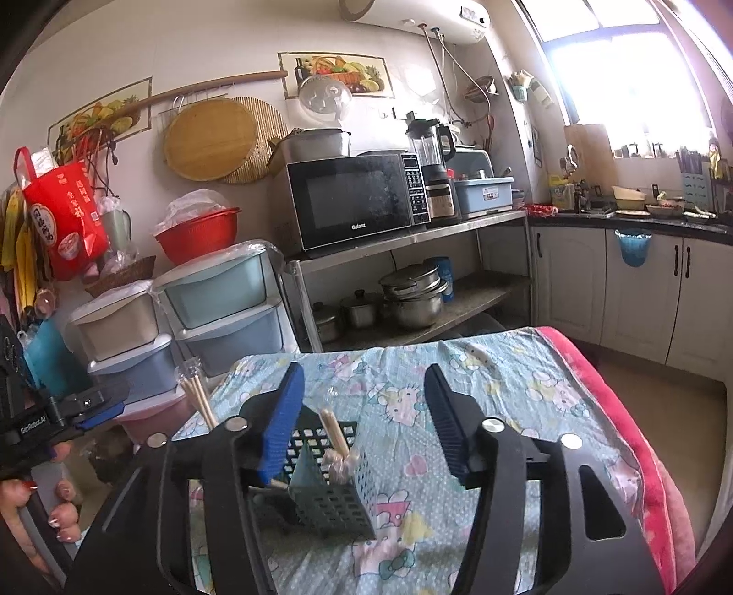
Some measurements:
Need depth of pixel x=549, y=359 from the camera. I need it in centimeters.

43.4 centimetres

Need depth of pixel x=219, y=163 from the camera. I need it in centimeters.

85.4 centimetres

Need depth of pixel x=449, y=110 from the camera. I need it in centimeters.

133.1 centimetres

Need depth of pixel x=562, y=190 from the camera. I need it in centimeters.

127.8 centimetres

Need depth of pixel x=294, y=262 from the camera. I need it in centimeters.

72.6 centimetres

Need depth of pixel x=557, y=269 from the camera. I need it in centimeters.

115.6 centimetres

